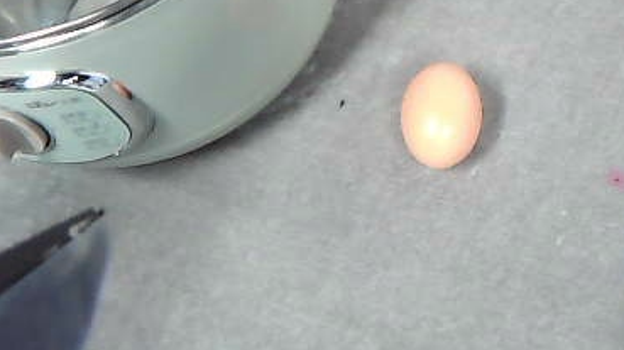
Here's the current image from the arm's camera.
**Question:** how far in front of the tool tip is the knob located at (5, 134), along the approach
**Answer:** 21.6 cm.

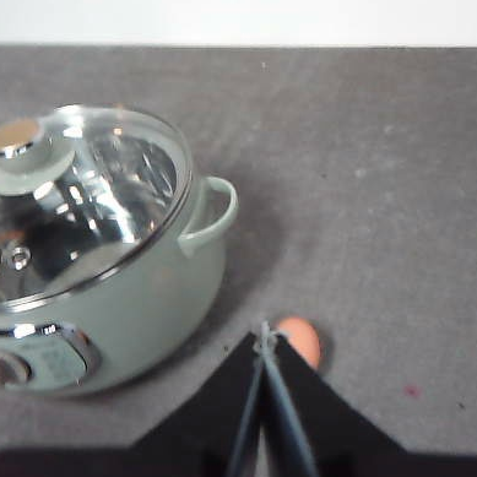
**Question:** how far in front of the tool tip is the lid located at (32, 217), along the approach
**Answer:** 37.3 cm.

